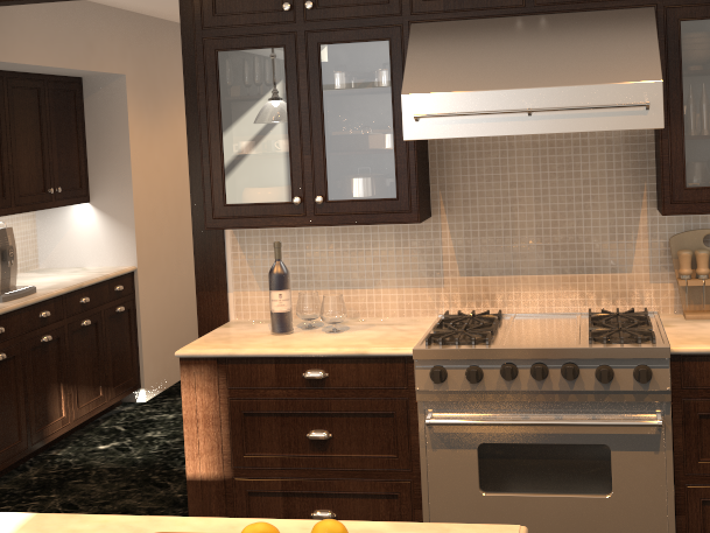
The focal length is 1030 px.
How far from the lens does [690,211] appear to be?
3.84 metres

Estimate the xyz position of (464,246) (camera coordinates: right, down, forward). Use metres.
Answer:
(0.46, -0.08, 4.35)

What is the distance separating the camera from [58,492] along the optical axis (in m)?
5.27

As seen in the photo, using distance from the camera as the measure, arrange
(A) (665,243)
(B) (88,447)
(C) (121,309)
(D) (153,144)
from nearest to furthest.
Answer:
(A) (665,243) < (B) (88,447) < (C) (121,309) < (D) (153,144)

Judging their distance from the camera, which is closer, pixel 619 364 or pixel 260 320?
pixel 619 364

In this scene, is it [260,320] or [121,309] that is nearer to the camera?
[260,320]

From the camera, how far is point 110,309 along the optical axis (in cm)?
653

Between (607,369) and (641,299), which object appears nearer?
(607,369)

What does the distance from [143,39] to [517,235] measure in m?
3.69

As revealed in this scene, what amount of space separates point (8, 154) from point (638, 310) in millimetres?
3665

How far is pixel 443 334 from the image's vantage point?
3.90 meters

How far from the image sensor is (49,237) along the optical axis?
697 cm

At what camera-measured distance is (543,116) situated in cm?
362

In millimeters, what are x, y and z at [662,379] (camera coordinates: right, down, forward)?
(1075, 393, 3599)

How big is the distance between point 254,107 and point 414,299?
41.7 inches

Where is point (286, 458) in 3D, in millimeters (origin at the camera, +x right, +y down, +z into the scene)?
(-260, 729, 4008)

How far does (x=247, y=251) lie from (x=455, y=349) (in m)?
1.24

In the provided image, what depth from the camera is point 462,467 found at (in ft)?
12.6

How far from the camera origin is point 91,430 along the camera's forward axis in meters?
6.35

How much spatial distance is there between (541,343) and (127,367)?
373cm

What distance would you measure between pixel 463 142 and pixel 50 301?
8.98 feet

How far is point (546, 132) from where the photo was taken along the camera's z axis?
11.9 feet

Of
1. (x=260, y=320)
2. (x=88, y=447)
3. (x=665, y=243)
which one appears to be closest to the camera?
(x=665, y=243)
